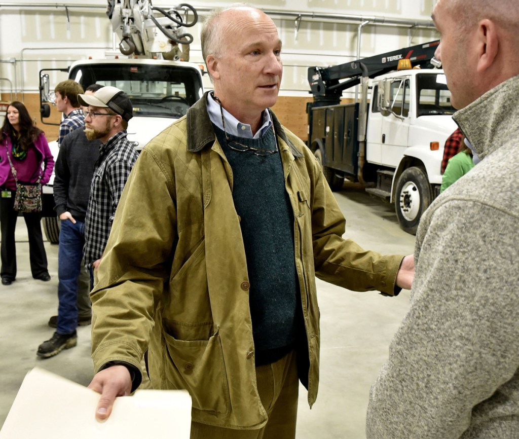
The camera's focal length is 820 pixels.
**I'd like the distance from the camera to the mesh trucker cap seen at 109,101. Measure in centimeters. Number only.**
445.4

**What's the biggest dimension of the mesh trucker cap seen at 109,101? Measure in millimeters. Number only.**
307

